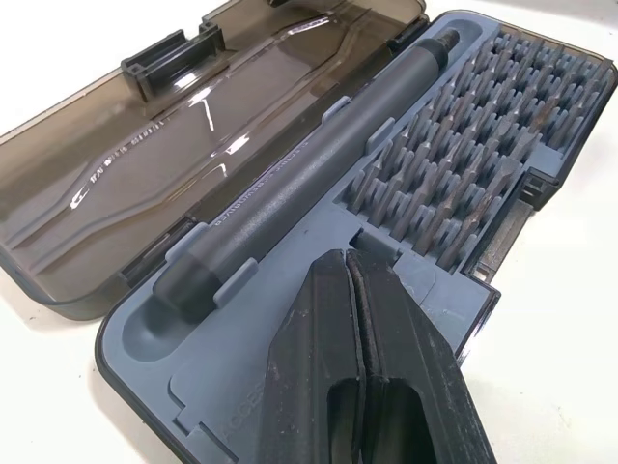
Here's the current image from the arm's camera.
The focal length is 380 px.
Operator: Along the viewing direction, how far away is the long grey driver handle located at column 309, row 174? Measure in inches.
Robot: 5.1
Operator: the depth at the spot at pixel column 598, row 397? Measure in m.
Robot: 0.102
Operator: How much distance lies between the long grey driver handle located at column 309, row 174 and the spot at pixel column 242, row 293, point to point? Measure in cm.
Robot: 4.6
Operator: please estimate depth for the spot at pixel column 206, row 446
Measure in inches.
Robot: 3.6
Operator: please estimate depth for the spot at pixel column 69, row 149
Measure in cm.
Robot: 15.4
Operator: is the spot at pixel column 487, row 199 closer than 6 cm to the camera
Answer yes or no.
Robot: No
